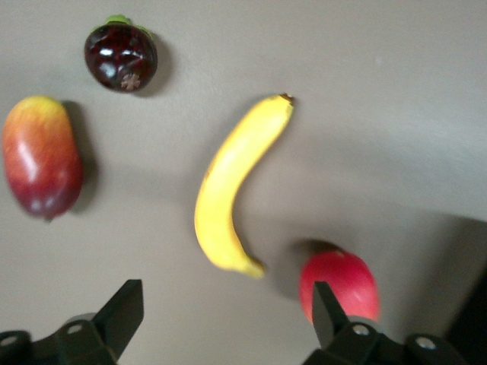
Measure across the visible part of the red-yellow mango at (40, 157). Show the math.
Physical size ≈ 11.4 cm
Endpoints: (24, 99), (57, 216)
Size in pixels = √((57 − 24)² + (216 − 99)²) = 122 px
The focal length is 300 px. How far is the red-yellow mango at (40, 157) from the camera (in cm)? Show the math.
Distance = focal length × physical size / size in pixels = 300 × 11.4 / 122 = 28.0 cm
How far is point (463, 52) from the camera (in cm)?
26.9
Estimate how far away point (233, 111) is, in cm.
29.7
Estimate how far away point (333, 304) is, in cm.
12.5
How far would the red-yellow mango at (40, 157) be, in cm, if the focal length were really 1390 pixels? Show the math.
Distance = focal length × physical size / size in pixels = 1390 × 11.4 / 122 = 129.9 cm
